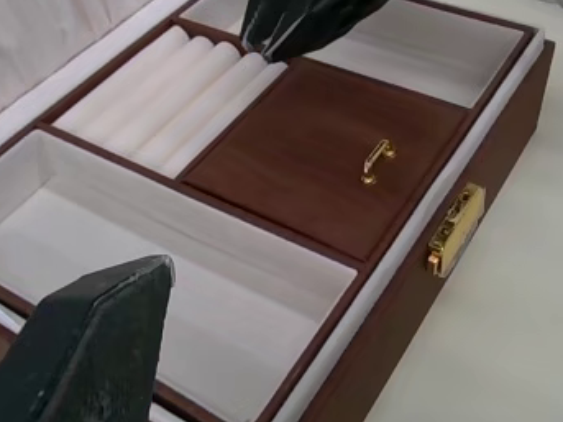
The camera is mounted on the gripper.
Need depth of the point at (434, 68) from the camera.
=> Roughly 30.6 cm.
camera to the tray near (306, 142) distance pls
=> It's about 23.5 cm away.
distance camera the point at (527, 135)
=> Estimated at 29.0 cm.
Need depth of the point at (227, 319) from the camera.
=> 22.3 cm from the camera.
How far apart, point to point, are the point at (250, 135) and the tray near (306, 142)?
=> Roughly 2.2 cm in a straight line.
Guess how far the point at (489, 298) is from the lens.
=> The camera is 24.8 cm from the point at (489, 298).
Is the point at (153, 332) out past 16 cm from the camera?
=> No
